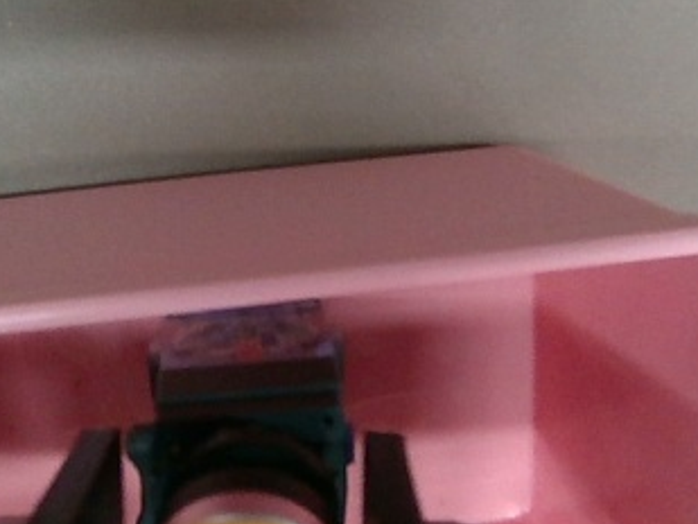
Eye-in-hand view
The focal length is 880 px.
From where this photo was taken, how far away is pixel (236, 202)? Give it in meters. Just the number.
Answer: 0.15
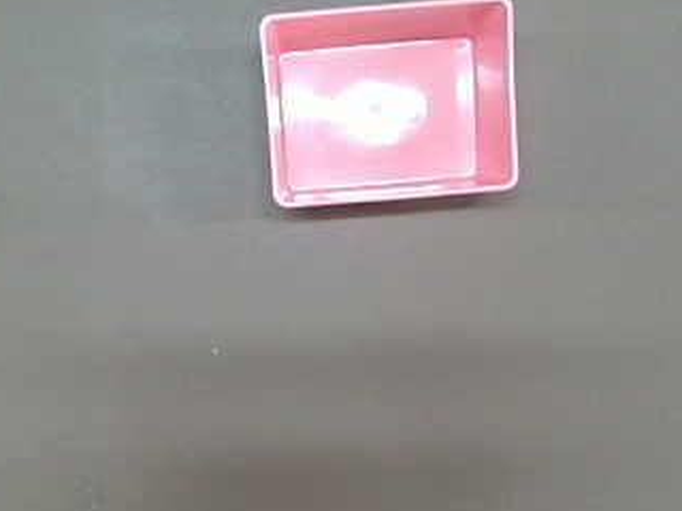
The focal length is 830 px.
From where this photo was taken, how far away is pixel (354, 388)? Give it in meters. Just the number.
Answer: 0.57
